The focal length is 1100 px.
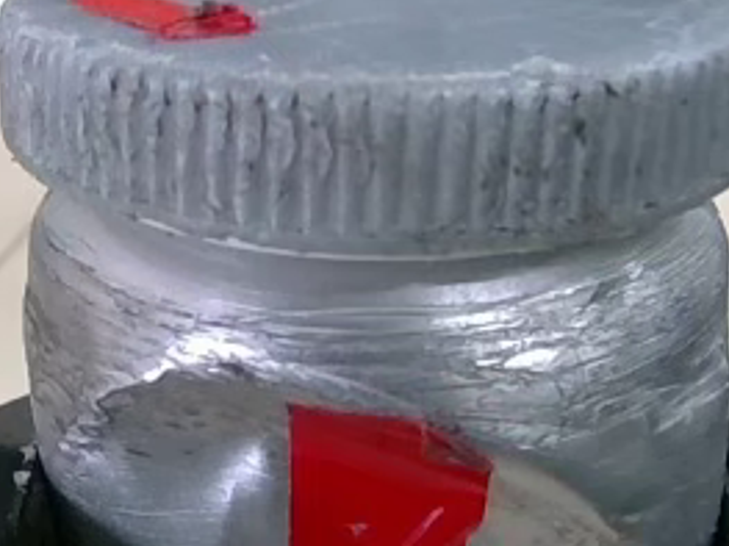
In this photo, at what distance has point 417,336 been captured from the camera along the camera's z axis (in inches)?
2.39

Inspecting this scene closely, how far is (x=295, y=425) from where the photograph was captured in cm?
6.2

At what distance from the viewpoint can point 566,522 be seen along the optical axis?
0.065 m

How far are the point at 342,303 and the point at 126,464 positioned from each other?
18 millimetres

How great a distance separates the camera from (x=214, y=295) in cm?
6.2

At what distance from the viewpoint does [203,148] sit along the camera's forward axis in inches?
2.25

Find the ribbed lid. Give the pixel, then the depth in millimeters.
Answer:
(383,90), 55 millimeters

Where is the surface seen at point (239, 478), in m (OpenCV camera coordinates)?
(-0.007, 0.012, 0.064)

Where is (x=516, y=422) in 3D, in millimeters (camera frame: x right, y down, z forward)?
(8, 9, 63)

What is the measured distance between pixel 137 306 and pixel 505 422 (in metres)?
0.022

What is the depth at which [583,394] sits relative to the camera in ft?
0.210

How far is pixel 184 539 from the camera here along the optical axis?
0.218 feet

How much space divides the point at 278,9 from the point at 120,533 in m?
0.035

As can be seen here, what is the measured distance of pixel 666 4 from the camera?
72mm
